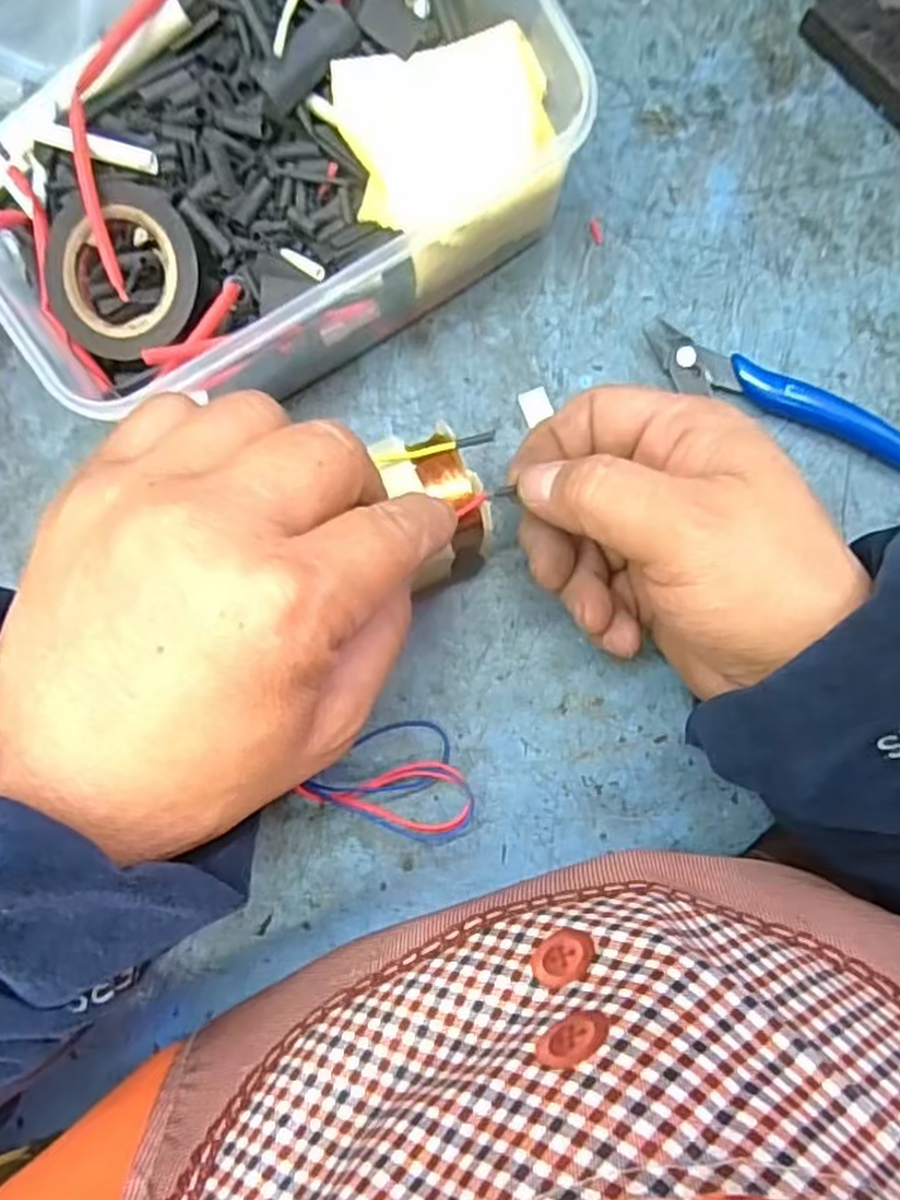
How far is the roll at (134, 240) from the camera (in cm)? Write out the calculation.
Endpoints: (123, 177), (123, 365)
Real size ~ 6.4 cm
Size in the image = 365 - 177 = 188 px
Focal length ~ 790 px
Distance = focal length * real size / size in the image = 790 * 6.4 / 188 = 26.9 cm
